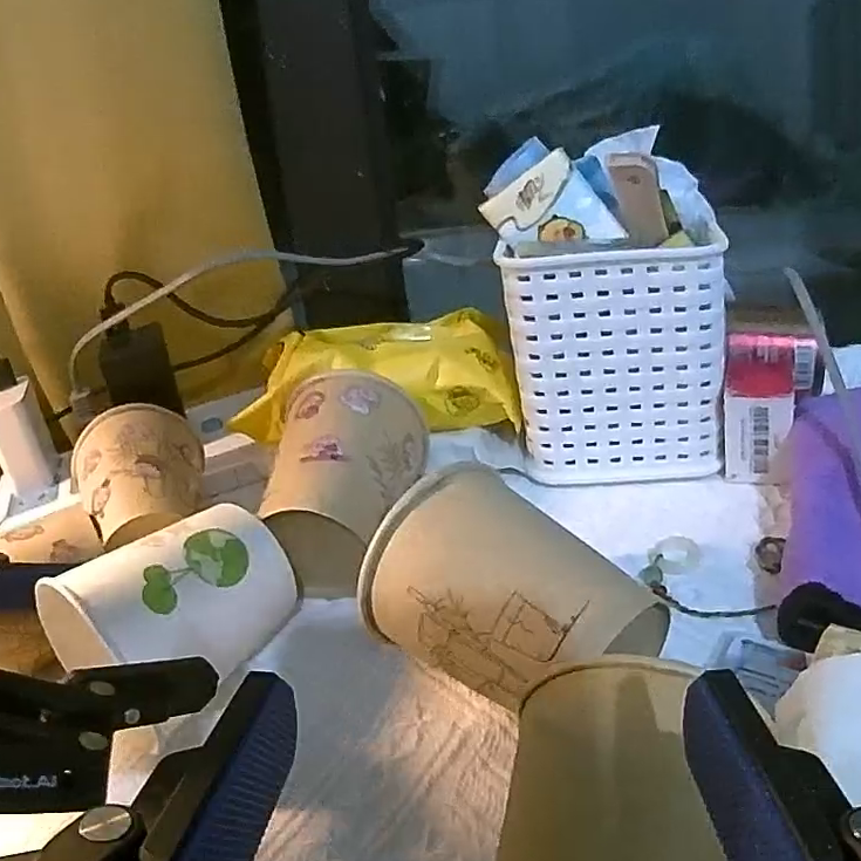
Judging by the image, how wide do you think the white basket is? Round it.
0.09 m
the depth at the white basket? Round it.
0.30 m
